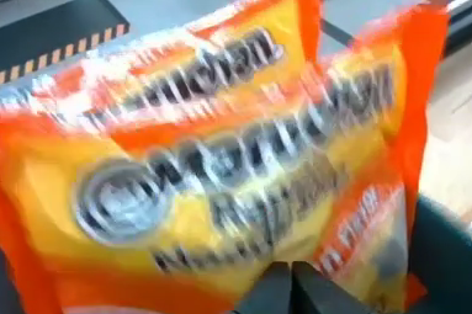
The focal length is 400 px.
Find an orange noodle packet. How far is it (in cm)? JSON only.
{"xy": [146, 212], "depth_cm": 9.0}
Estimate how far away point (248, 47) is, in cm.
13.5
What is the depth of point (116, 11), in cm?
203.7
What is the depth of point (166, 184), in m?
0.092
